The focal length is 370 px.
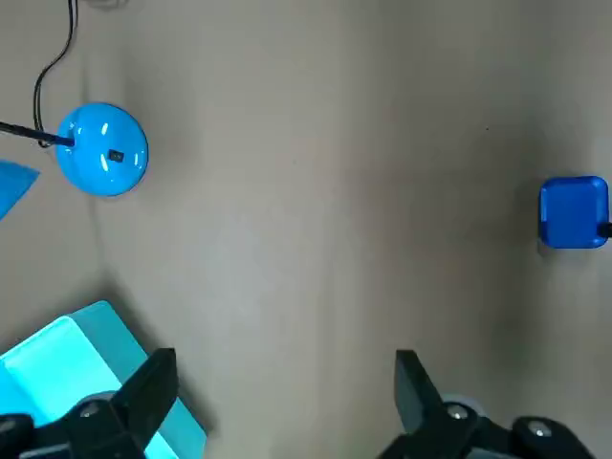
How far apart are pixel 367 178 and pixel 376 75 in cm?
15.5

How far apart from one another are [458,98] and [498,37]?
0.338 feet

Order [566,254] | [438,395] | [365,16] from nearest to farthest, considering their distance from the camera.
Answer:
[438,395], [365,16], [566,254]

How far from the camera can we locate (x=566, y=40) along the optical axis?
0.55m

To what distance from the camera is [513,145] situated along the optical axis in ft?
1.88

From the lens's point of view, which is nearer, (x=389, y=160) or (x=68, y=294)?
(x=389, y=160)

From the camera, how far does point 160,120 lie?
0.57 meters

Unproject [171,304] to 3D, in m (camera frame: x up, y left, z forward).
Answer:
(-0.116, 0.227, 0.618)

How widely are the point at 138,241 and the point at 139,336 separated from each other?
163mm

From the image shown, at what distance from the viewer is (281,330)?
2.041 feet

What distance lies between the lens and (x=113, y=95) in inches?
22.35

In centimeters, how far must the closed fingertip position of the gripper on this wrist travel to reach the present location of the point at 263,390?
53.4

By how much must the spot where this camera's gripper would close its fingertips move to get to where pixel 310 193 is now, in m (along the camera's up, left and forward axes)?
(0.116, -0.012, 0.431)

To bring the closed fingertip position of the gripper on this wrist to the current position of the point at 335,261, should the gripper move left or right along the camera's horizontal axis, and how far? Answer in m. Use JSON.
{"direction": "right", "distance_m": 0.053}

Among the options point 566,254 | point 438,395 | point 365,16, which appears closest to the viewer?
point 438,395

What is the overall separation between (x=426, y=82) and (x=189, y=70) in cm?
36.1

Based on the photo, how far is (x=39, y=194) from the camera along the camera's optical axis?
592mm

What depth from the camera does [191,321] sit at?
62.1cm

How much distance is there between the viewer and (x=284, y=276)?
60.8 cm

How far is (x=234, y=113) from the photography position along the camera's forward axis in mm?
570

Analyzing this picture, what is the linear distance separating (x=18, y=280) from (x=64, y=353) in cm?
14.4

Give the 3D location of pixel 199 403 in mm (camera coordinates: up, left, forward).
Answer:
(-294, 189, 644)

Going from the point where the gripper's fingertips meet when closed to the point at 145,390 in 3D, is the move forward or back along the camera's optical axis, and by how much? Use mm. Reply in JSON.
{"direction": "back", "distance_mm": 41}

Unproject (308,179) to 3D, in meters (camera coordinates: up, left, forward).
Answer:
(0.087, -0.001, 0.584)

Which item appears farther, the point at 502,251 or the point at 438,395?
the point at 502,251

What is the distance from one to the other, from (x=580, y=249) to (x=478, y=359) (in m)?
0.24
